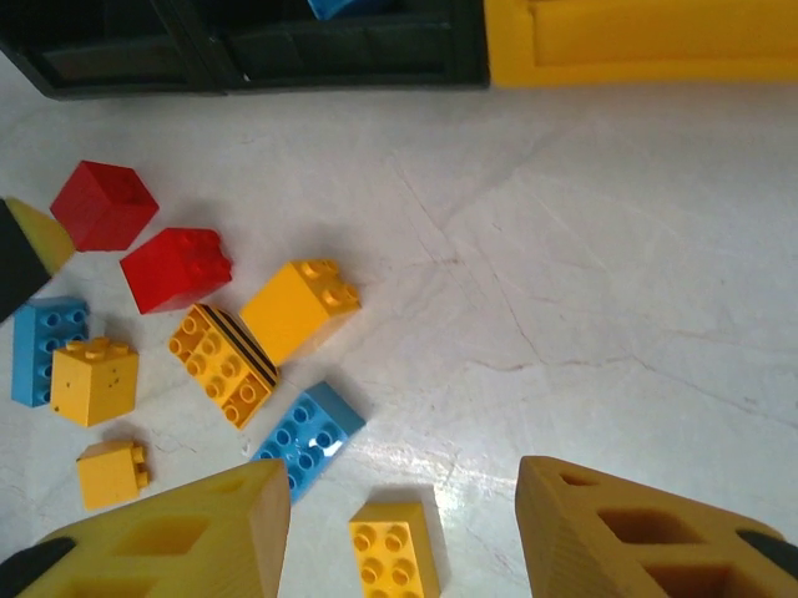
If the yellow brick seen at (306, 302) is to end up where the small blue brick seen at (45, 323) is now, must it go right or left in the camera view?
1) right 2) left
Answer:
2
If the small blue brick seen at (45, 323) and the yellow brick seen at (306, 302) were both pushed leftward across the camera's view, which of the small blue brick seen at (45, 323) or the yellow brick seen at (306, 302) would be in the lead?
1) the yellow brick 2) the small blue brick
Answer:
2
